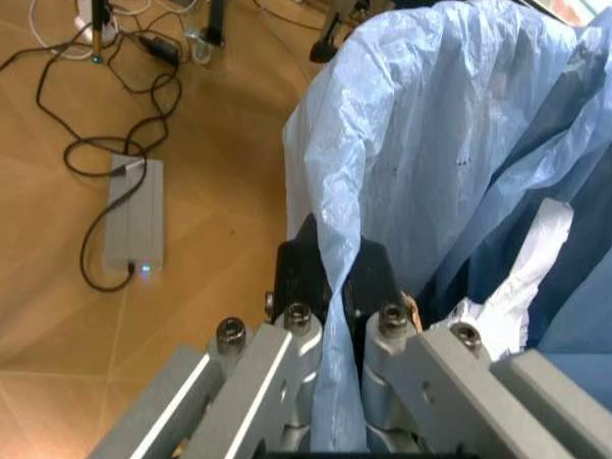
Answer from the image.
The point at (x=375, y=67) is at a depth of 117 millimetres.
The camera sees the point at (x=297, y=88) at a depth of 1486 millimetres.
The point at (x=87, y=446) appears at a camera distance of 627 millimetres.
